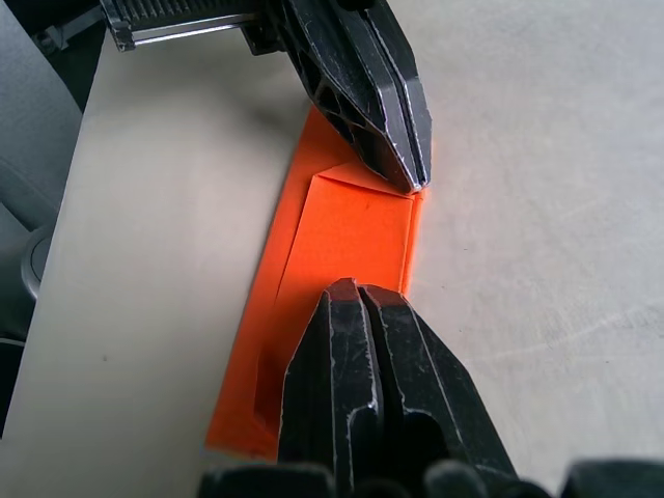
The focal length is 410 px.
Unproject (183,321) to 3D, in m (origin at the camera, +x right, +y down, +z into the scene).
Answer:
(-0.040, 0.020, 0.109)

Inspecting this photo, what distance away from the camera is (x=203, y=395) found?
98 millimetres

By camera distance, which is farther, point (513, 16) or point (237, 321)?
point (513, 16)

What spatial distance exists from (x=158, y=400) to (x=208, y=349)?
0.055 feet

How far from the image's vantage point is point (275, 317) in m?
0.105

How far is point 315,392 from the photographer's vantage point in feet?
0.199

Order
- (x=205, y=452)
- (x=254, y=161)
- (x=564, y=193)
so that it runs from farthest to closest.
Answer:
(x=254, y=161)
(x=564, y=193)
(x=205, y=452)

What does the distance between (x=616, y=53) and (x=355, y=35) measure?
3.77 inches

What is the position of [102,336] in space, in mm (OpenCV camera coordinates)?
(-63, 25, 110)

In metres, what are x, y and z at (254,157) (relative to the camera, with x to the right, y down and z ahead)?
(-0.026, -0.030, 0.135)

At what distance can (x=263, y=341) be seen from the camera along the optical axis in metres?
0.102

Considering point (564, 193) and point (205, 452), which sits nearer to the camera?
point (205, 452)

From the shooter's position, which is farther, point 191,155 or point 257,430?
point 191,155

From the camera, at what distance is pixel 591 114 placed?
0.126 m

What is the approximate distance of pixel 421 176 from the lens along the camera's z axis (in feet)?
0.381

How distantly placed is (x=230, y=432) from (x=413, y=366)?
0.165ft

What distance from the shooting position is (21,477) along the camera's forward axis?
95mm

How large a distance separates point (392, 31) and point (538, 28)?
73 mm

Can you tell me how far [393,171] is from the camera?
11.7 centimetres

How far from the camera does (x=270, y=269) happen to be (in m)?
0.113

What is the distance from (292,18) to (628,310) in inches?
4.55

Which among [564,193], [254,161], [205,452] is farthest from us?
[254,161]

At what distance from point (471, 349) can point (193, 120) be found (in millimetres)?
120
